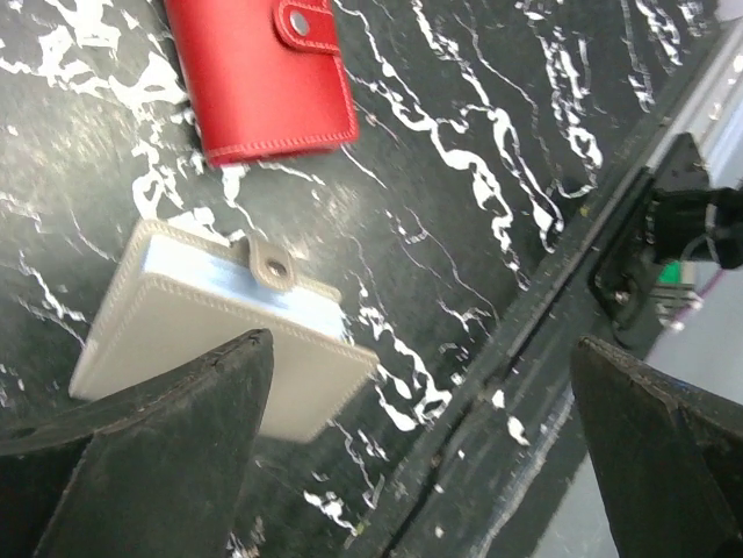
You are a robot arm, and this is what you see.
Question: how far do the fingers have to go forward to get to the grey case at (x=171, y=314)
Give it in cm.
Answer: Looks like 2.6 cm.

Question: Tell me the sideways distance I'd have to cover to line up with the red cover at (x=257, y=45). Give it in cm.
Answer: For the red cover at (x=257, y=45): 7.1 cm left.

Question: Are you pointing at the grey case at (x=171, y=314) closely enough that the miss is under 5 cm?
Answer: no

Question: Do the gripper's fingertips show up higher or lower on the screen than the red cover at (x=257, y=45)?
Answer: In the photo, the gripper's fingertips appear lower than the red cover at (x=257, y=45).

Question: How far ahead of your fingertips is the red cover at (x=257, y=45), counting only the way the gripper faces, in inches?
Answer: Estimated 5.3 in.

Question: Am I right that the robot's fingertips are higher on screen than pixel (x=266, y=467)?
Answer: Yes.

